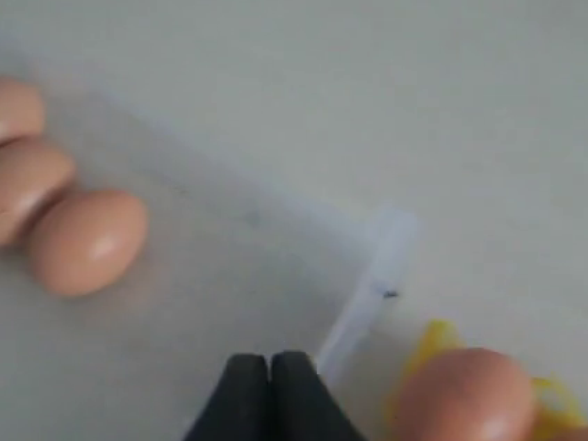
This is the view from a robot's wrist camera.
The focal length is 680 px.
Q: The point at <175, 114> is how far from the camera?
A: approximately 38.5 centimetres
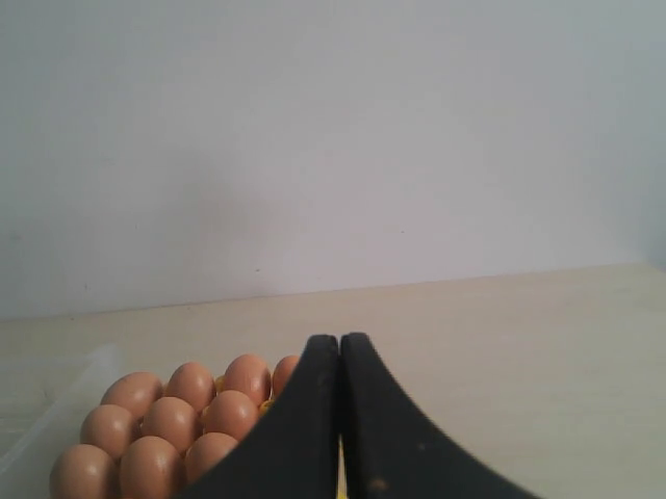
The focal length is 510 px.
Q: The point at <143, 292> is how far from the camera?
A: approximately 73.9 centimetres
